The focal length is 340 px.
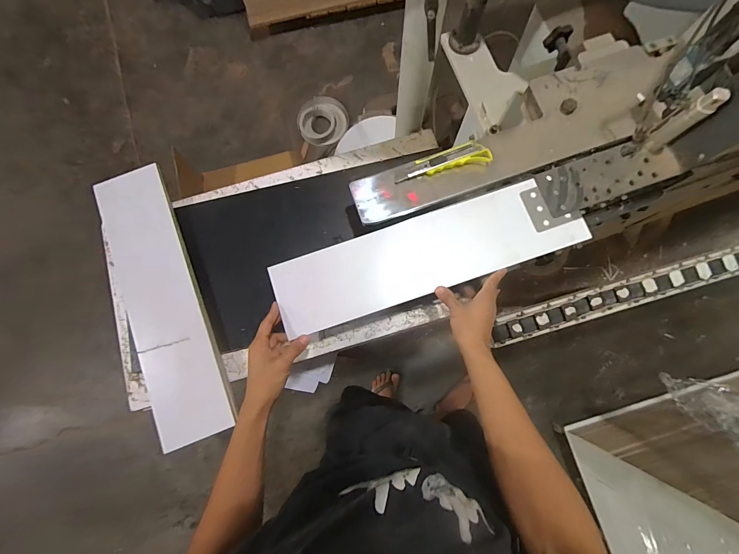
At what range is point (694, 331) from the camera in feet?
4.50

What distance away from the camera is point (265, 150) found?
1.74 metres

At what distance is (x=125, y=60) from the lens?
1.75 m

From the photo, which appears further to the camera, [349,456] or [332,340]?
[332,340]

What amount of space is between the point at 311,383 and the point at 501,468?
21.03 inches

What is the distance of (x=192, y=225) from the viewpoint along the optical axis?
719 mm

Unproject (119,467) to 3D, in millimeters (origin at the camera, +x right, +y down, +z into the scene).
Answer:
(-1086, 830, 1458)

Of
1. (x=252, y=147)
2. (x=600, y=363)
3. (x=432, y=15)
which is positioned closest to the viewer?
(x=432, y=15)

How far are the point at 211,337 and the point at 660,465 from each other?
3.840ft

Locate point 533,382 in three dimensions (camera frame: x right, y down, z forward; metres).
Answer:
(0.678, 0.437, 1.385)

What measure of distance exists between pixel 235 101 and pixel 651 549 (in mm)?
2392

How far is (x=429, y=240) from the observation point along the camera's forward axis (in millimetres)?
613

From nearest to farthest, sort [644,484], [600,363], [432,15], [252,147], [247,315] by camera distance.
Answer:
[432,15]
[247,315]
[644,484]
[600,363]
[252,147]

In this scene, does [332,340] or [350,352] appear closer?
[332,340]

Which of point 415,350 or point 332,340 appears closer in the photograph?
point 332,340

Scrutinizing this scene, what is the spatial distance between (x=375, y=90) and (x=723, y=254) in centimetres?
155.3

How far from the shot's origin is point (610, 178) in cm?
55.4

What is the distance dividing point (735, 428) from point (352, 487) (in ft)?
2.90

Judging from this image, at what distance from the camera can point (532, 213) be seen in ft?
1.99

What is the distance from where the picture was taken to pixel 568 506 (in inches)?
14.34

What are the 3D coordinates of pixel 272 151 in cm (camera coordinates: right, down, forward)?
(-50.8, -65.8, 175.4)

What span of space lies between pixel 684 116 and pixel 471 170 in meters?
0.30

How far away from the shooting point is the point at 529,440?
0.43m
